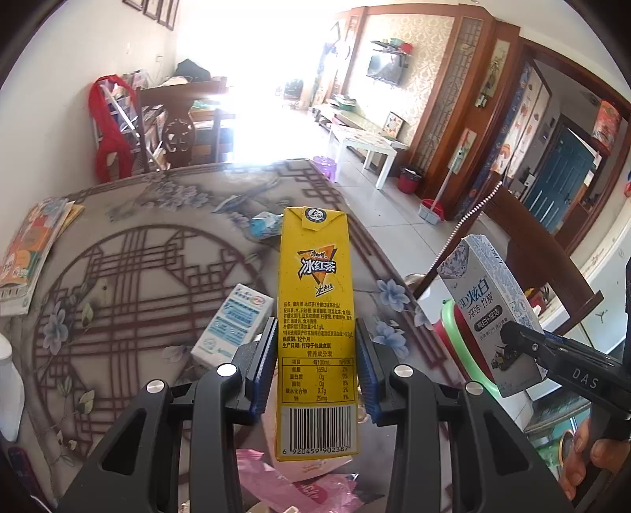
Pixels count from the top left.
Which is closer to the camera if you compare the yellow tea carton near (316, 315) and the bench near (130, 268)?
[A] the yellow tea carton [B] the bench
[A]
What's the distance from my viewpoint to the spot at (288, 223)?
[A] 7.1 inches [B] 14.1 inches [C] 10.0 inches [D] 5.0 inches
[D]
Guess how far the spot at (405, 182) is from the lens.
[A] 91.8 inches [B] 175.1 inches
[A]
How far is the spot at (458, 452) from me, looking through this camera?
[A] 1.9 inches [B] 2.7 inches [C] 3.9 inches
[A]
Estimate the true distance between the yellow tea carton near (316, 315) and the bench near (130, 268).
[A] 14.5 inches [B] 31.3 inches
[A]
